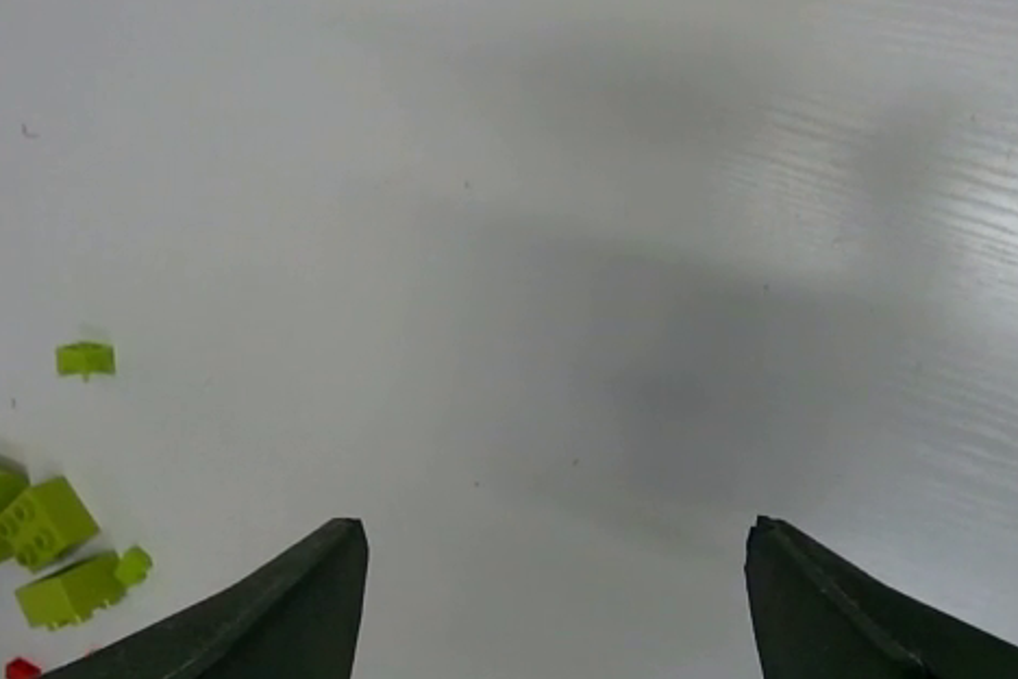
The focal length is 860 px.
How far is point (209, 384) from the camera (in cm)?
35.4
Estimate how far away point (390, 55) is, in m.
0.293
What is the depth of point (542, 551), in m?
0.319
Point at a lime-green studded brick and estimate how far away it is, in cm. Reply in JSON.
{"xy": [64, 599], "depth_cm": 37.3}
